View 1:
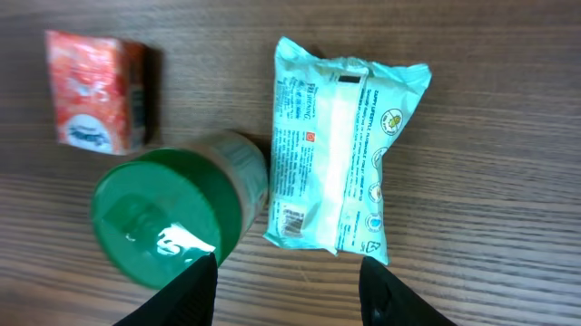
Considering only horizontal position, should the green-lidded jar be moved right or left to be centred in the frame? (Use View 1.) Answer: right
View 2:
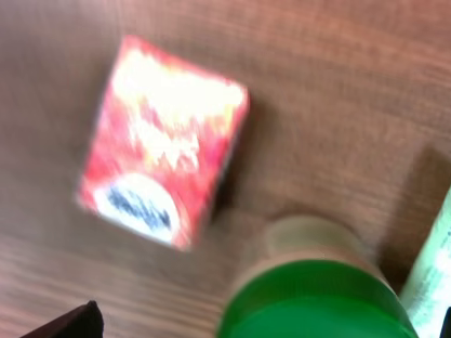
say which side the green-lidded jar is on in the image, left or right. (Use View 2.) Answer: right
